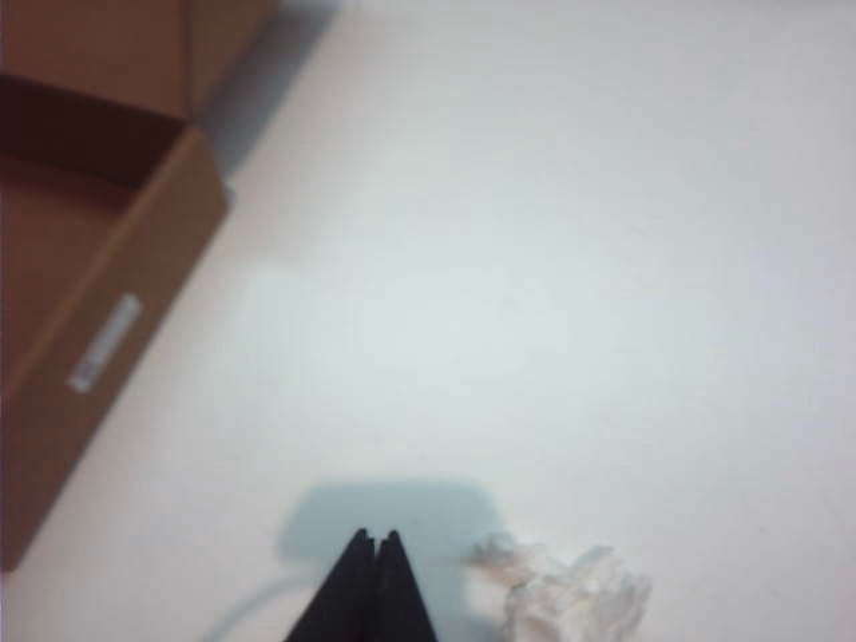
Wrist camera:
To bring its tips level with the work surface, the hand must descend 16 cm.
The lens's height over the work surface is 26 cm.
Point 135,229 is 5 cm above the work surface.
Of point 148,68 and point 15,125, point 15,125 is lower.
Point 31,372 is 6 cm above the work surface.
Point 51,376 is 4 cm above the work surface.
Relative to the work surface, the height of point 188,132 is 6 cm.
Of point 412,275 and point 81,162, point 412,275 is lower.
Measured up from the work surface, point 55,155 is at 2 cm.
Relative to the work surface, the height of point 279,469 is 0 cm.
